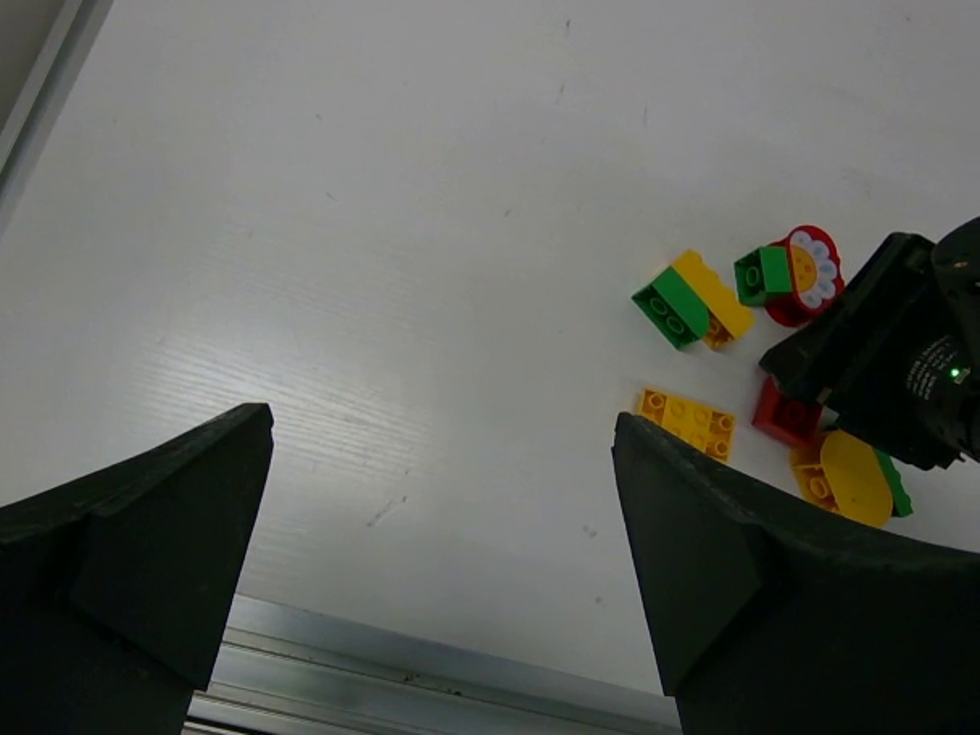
A sideways reach starts at the green lego at (903, 505) and ends at the green brick at (669, 303). Which image direction is that, left or right?
left
Sweeping the green brick at (669, 303) closer to the green lego at (903, 505): fingers go on which side of the green brick at (669, 303), left or right, in the camera view?
left
